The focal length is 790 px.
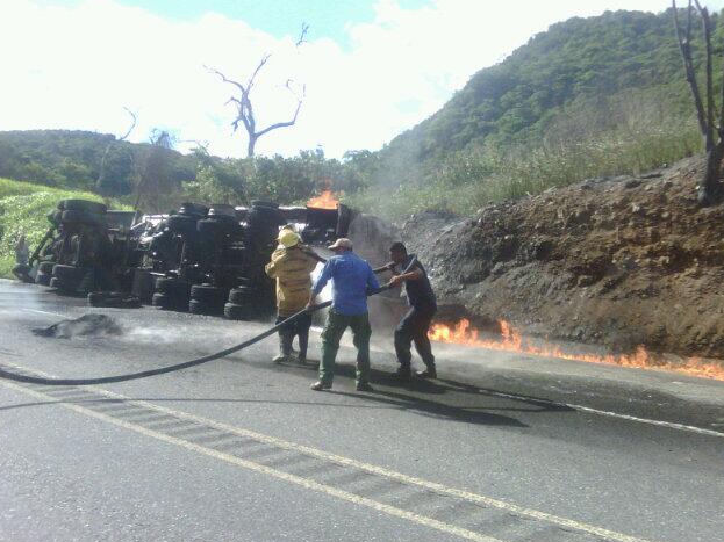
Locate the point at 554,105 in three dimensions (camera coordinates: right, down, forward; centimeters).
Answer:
(1056, -910, 4303)

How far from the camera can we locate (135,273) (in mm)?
18770

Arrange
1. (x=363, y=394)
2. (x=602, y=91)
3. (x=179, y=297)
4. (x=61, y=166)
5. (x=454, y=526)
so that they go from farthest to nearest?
(x=61, y=166), (x=602, y=91), (x=179, y=297), (x=363, y=394), (x=454, y=526)

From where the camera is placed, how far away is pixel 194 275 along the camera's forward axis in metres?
16.3

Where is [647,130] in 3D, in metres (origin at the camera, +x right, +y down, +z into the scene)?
(6.23, -3.06, 17.13)

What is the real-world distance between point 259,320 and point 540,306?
514 centimetres

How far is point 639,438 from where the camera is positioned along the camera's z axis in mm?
6841

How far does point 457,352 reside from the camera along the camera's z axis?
485 inches

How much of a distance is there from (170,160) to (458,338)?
4403cm

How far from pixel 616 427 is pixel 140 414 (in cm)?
434

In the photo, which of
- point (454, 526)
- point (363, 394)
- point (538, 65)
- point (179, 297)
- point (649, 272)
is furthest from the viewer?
point (538, 65)

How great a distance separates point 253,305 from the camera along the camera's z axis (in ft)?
47.8

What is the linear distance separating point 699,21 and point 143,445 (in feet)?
139

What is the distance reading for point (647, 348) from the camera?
12.1 meters

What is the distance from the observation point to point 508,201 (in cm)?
1740

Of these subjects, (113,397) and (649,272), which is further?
(649,272)

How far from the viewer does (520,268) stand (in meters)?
15.5

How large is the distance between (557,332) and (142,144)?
2756 inches

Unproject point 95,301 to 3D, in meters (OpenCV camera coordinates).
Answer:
(-5.79, 0.66, 17.13)

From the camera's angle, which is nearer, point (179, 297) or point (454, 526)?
point (454, 526)

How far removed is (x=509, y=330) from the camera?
14196 mm

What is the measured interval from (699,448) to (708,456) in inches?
11.1
